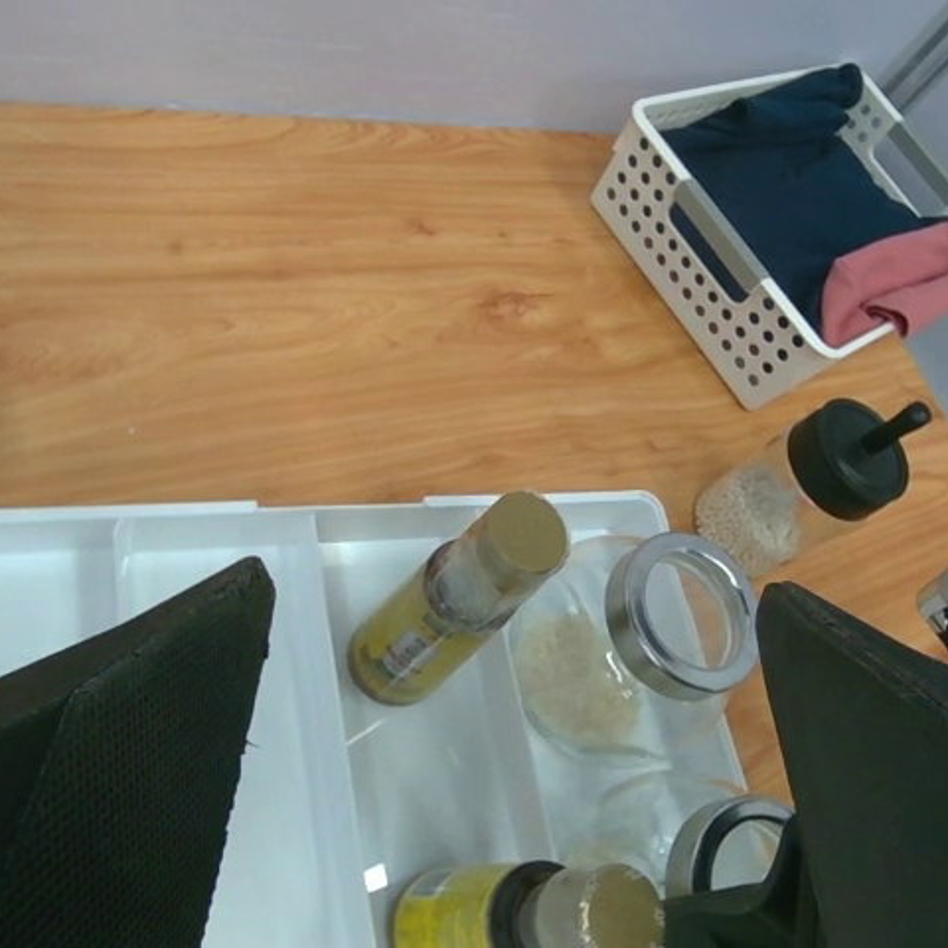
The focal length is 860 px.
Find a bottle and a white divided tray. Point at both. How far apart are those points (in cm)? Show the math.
Bottle: at (447, 611), depth ≈ 29.9 cm
White divided tray: at (388, 790), depth ≈ 36.8 cm
Difference across the image ≈ 9.4 cm
Depth difference = 36.8 − 29.9 = 6.9 cm
Distance = √(difference across the image² + depth difference²) = √(9.4² + 6.9²) = 11.7 cm
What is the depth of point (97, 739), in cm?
8.6
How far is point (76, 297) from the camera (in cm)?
41.1
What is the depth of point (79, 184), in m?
0.439
